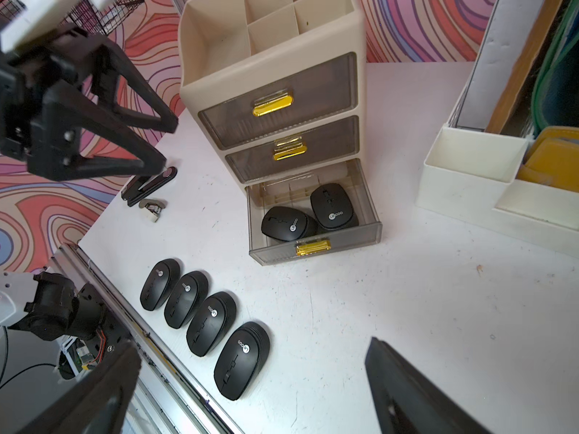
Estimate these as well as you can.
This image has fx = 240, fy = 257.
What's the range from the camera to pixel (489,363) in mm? approx. 310 mm
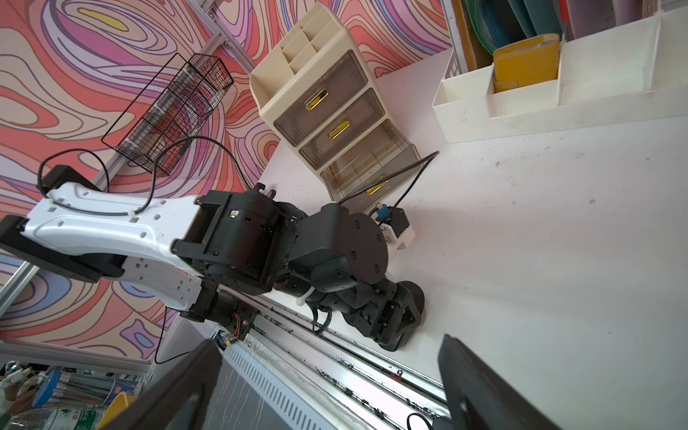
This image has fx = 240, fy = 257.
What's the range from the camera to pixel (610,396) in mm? approx. 228 mm
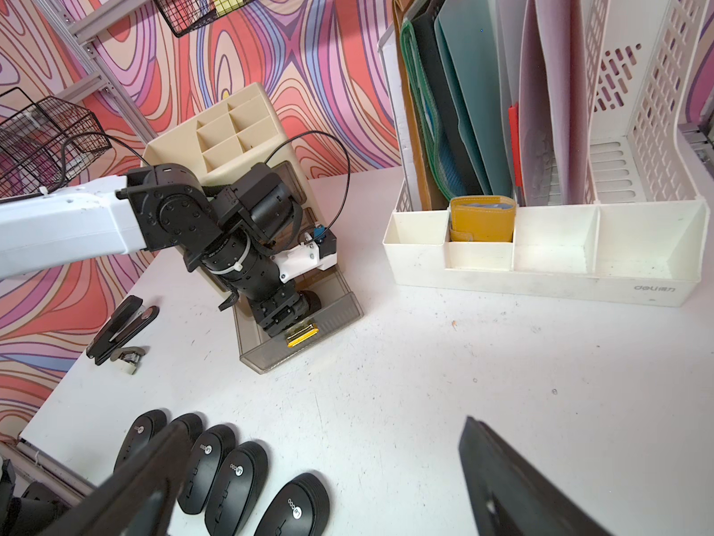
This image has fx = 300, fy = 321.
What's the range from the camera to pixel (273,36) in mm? approx. 609 mm
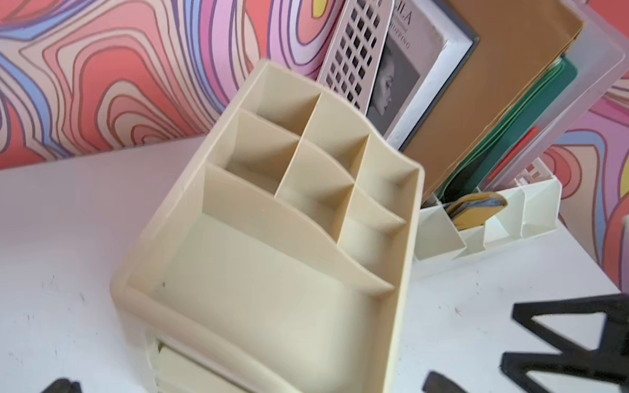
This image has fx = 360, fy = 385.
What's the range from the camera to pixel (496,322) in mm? approx. 588 mm
